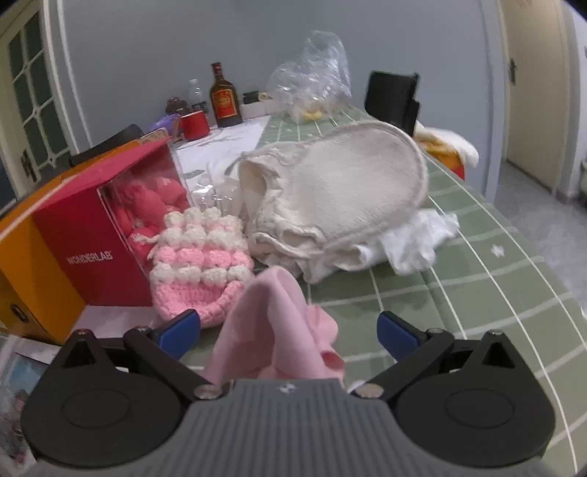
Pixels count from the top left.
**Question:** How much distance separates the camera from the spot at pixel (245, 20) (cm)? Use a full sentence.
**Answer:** The range from the camera to the spot at pixel (245, 20) is 81.7 cm.

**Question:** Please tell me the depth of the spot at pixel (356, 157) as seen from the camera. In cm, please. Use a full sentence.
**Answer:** Seen from the camera, the spot at pixel (356, 157) lies at a depth of 22.4 cm.

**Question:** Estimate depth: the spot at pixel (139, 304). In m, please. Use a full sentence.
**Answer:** In camera coordinates, the spot at pixel (139, 304) has a depth of 0.226 m.

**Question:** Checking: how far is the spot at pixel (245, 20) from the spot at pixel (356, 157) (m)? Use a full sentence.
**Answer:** The Euclidean distance from the spot at pixel (245, 20) to the spot at pixel (356, 157) measures 1.058 m.

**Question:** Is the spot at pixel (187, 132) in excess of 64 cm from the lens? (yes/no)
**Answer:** yes

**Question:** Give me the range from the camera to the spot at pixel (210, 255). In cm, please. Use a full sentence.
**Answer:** Measured from the camera, the spot at pixel (210, 255) is 19.7 cm away.

